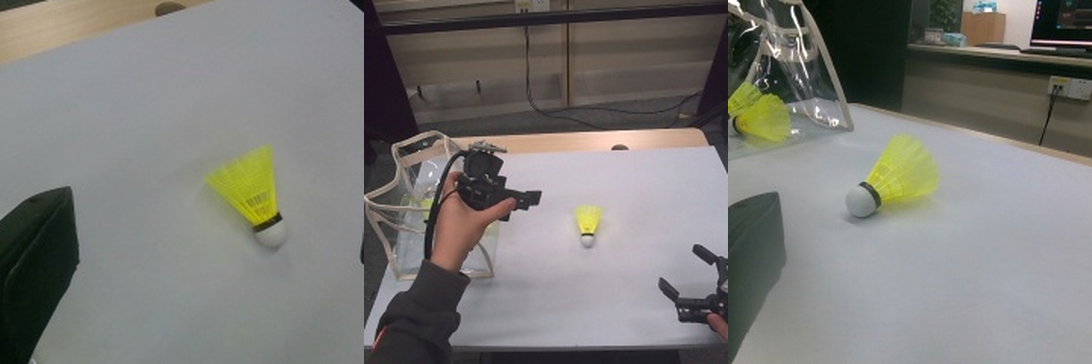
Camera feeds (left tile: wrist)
The picture puts the loose shuttlecock at (251, 196) at a depth of 29.1 cm.
The Euclidean distance from the loose shuttlecock at (251, 196) to pixel (318, 180) measures 10.3 cm.
Pixel (293, 132) lies at roughly 37.9 cm from the camera.
Relative to the camera, pixel (28, 42) sits at a depth of 40.6 cm.
Of pixel (203, 71) and pixel (121, 332), the one with the larger depth is pixel (203, 71).
In camera coordinates, pixel (318, 180) has a depth of 35.4 cm.
The 3D distance between pixel (121, 332) and pixel (28, 42) comes to 33.2 cm.
